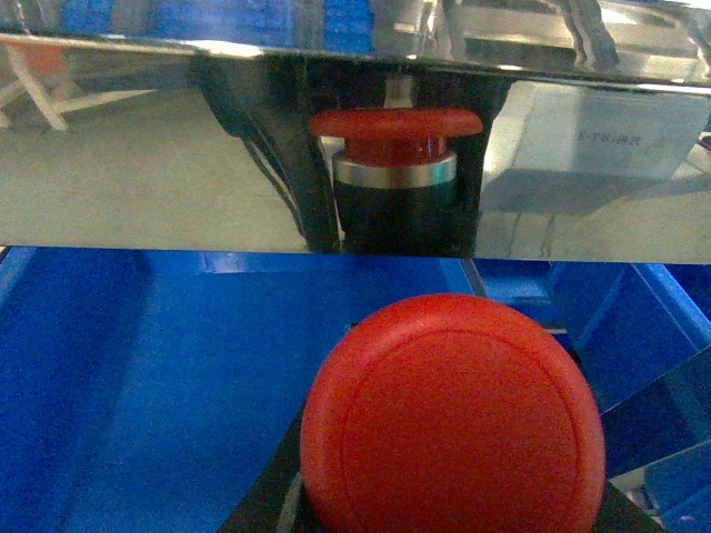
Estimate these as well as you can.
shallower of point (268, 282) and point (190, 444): Point (190, 444)
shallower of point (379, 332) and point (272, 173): Point (379, 332)
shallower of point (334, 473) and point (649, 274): Point (334, 473)
